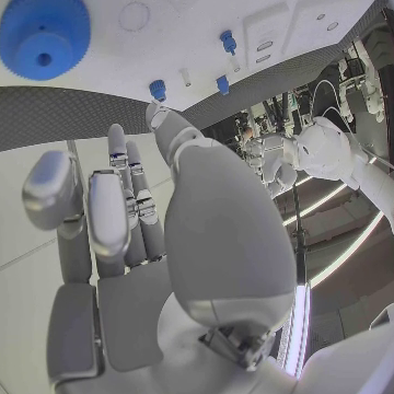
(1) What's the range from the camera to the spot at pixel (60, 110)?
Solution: Around 0.115 meters.
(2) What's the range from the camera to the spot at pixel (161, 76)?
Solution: Around 0.160 meters.
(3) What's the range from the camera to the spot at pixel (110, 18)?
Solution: Around 0.056 meters.
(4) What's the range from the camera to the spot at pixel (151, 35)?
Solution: Around 0.090 meters.
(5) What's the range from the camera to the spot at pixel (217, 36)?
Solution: Around 0.120 meters.
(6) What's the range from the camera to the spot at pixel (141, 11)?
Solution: Around 0.063 meters.
